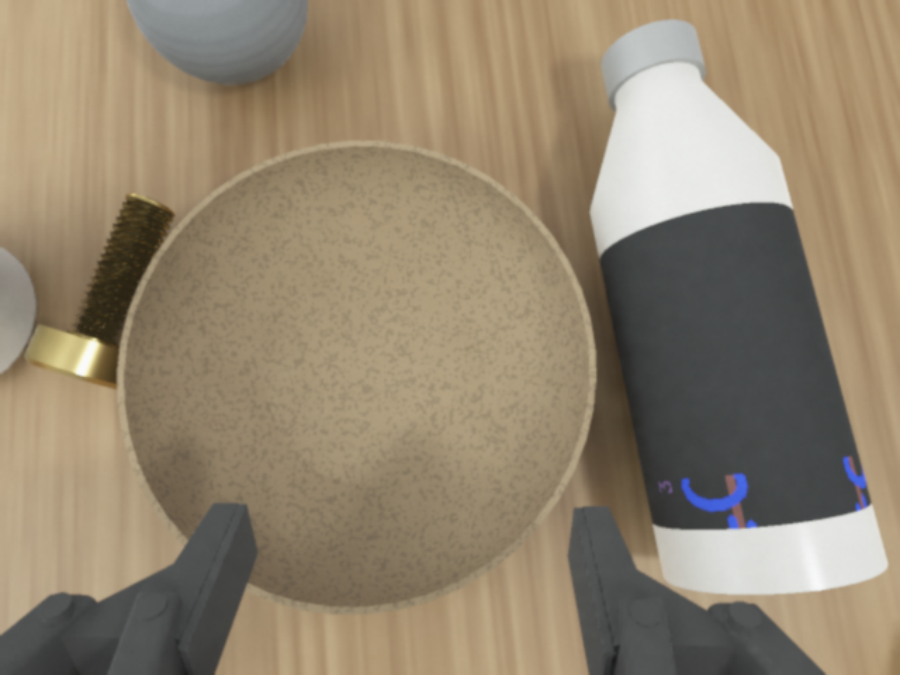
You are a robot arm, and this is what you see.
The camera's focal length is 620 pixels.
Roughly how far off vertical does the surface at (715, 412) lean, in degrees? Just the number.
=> 58
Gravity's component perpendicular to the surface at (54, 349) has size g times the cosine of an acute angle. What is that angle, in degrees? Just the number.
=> 2
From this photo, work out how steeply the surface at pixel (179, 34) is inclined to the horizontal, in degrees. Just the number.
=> 65
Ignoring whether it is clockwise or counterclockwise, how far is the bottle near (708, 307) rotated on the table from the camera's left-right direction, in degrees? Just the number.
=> 82
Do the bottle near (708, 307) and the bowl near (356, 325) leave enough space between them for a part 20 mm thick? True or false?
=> False.
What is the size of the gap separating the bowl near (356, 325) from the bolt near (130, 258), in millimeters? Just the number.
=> 12
